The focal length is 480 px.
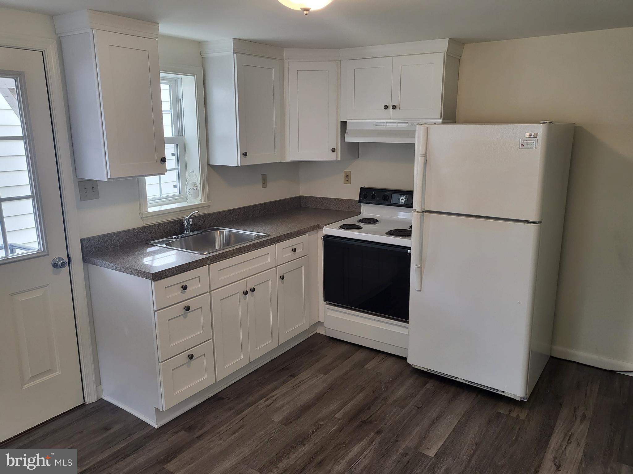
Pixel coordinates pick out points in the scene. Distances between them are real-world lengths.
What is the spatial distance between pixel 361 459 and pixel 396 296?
1117mm

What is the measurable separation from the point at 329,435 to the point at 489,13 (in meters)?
2.25

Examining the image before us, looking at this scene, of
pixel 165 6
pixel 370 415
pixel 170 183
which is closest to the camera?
pixel 165 6

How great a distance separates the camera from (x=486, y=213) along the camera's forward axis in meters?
2.56

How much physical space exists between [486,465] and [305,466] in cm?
84

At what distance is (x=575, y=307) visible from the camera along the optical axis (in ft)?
10.2

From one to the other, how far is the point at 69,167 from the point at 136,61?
0.65 metres

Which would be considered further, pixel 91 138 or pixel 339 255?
pixel 339 255

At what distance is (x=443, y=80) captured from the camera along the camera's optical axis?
3.02 m

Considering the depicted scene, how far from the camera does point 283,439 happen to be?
241 cm

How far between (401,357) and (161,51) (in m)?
2.48

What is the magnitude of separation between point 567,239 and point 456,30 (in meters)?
1.47

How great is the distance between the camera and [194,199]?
3.28m

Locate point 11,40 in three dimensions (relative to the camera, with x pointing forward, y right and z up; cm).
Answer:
(221, -141, 91)

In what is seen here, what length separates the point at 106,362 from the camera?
8.86ft

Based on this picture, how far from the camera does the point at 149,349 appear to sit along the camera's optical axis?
2.43 metres

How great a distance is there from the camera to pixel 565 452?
2309mm

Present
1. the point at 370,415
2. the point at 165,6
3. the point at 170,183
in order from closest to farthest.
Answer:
the point at 165,6 → the point at 370,415 → the point at 170,183

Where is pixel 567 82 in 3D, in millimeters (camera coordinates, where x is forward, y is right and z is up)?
(2912, 1523, 940)

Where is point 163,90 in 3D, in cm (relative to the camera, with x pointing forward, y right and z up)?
(310, -99, 95)

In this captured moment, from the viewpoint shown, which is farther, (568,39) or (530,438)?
(568,39)

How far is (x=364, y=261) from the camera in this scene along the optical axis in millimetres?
3193

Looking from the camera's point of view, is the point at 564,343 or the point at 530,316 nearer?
the point at 530,316
